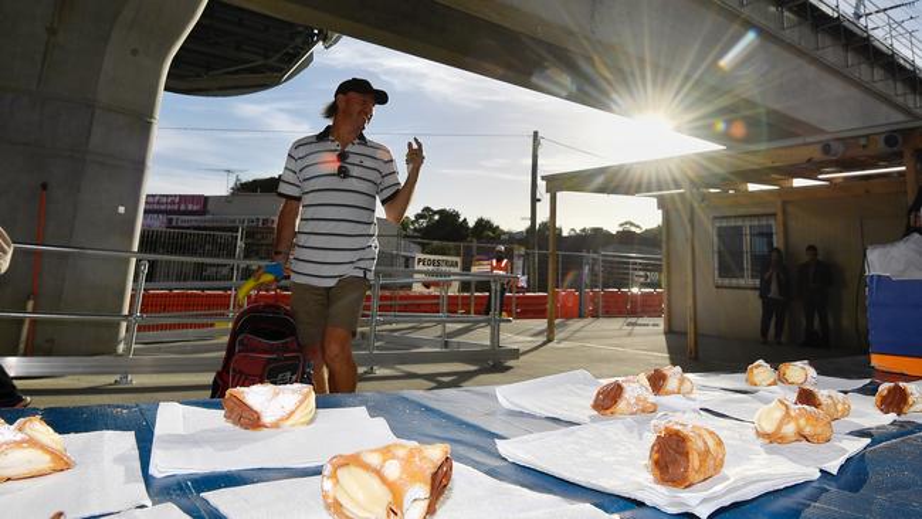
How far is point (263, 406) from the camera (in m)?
1.350
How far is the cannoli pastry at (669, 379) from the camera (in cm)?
193.0
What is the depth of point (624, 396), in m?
1.620
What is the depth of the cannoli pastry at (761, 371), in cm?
216.5
